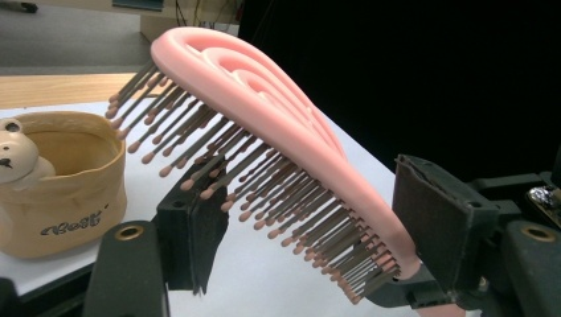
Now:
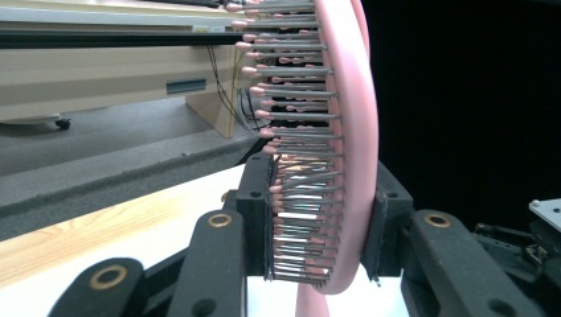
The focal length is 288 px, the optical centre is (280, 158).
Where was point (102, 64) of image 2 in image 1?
out of view
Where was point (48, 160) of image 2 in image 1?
out of view
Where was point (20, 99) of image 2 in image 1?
out of view
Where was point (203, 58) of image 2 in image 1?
out of view
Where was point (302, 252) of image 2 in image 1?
moved
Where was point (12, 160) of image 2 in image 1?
out of view
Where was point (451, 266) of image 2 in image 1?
on the gripper
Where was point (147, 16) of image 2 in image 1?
out of view
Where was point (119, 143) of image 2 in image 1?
[49, 58]
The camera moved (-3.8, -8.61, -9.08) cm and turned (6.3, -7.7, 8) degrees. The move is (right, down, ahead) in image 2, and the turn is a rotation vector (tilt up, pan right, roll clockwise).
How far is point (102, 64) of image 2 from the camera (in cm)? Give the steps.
Match in image 1: out of view, so can't triangulate
Depth ≈ 118.9 cm
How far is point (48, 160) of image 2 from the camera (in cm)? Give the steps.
Match in image 1: out of view, so can't triangulate
Depth ≈ 140.1 cm
